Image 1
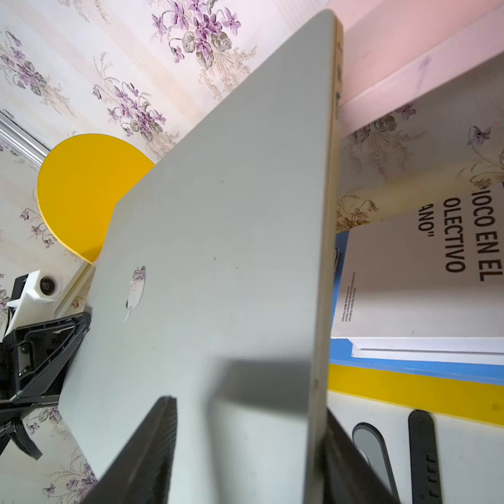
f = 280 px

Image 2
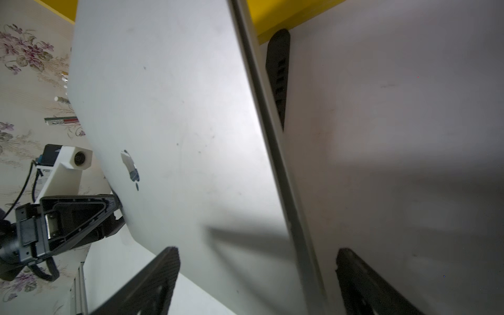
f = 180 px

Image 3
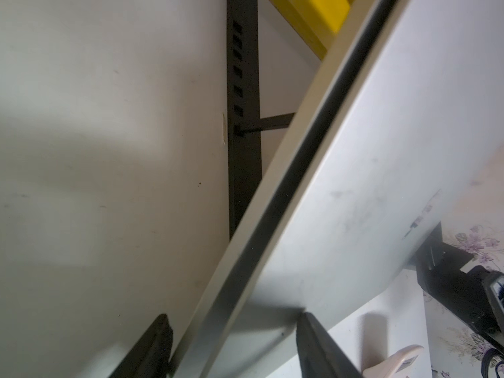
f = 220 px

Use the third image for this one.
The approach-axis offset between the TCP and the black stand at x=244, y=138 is 95 mm.
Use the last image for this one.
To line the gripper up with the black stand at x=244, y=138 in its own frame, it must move 52 mm up.
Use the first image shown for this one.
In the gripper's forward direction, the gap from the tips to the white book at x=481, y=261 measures 160 mm.
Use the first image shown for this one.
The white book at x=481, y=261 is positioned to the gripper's right.
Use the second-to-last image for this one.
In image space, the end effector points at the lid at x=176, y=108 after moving up.
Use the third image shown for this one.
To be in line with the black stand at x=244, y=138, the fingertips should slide 5 mm to the right.
